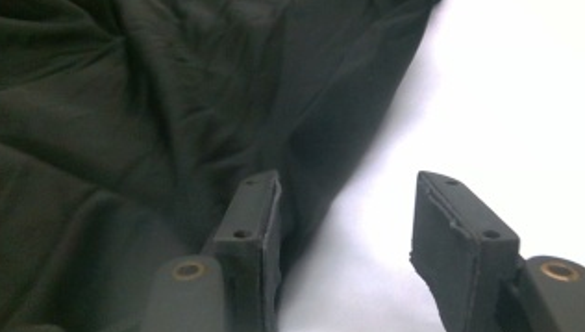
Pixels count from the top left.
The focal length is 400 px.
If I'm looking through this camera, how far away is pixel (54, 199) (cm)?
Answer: approx. 16.1 centimetres
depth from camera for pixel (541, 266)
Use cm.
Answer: approx. 6.4 centimetres
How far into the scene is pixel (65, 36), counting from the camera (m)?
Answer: approx. 0.238 metres
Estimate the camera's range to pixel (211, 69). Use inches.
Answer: approx. 7.9 inches
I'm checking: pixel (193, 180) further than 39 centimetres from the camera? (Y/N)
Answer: N
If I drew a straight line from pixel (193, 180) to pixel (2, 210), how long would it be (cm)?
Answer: approx. 7.5 centimetres
